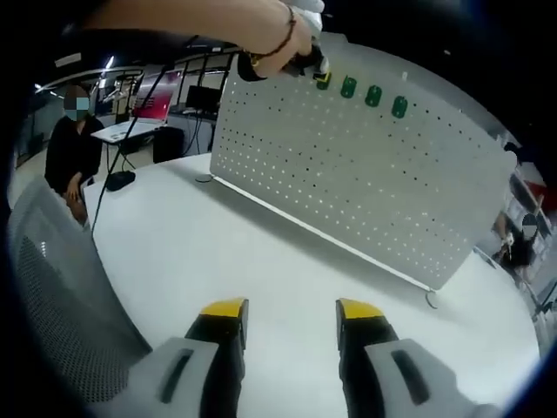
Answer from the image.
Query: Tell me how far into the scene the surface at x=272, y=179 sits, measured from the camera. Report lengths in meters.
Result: About 0.421 meters from the camera.
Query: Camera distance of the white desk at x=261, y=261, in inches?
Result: 11.8 inches, roughly.
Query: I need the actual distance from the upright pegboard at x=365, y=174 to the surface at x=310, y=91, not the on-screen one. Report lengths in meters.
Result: My estimate is 0.200 meters.
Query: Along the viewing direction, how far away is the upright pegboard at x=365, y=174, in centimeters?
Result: That's 32.2 centimeters.
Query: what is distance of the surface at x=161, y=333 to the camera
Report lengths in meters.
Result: 0.140 meters, roughly.
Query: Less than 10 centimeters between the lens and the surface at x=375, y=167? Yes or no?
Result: No
